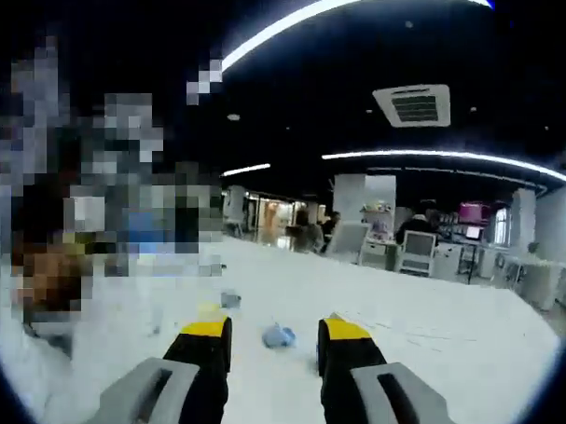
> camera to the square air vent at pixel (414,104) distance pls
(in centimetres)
167.9 cm from the camera.
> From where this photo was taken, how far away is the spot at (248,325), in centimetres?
Looks like 35.3 cm.
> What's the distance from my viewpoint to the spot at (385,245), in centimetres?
About 263.2 cm.
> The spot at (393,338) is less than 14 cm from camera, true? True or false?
False
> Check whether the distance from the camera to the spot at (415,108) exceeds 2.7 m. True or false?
False
